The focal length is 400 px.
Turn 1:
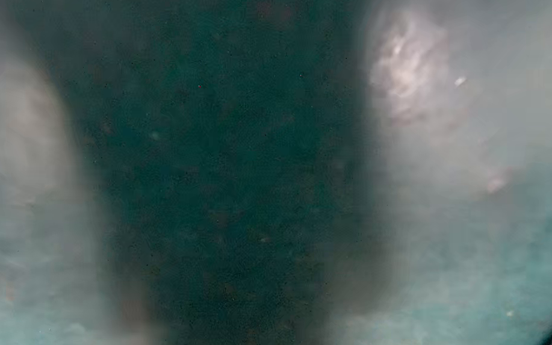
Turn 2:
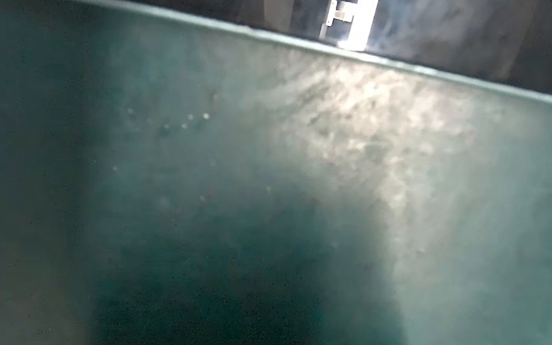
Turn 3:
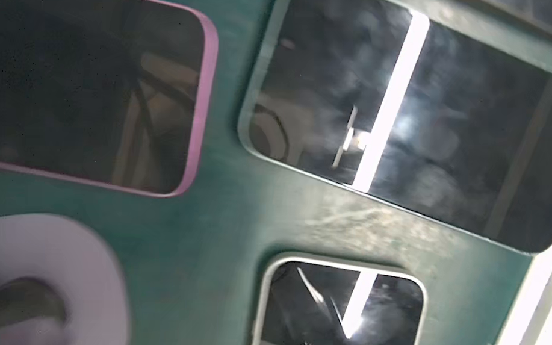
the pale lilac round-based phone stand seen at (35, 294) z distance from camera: 16.4 centimeters
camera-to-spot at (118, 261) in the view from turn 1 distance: 8.3 centimeters
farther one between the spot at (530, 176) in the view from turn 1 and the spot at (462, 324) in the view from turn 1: the spot at (462, 324) in the view from turn 1
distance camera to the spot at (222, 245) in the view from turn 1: 8.4 centimeters
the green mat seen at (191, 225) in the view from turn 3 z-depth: 17.4 centimeters
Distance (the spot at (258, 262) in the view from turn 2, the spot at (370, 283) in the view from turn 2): 2.6 centimeters
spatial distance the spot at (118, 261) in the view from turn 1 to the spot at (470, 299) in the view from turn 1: 8.8 centimeters
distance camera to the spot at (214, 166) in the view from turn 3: 17.2 centimeters
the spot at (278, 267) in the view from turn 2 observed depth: 8.5 centimeters
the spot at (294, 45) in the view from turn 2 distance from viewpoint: 7.0 centimeters
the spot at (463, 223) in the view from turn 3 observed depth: 18.2 centimeters
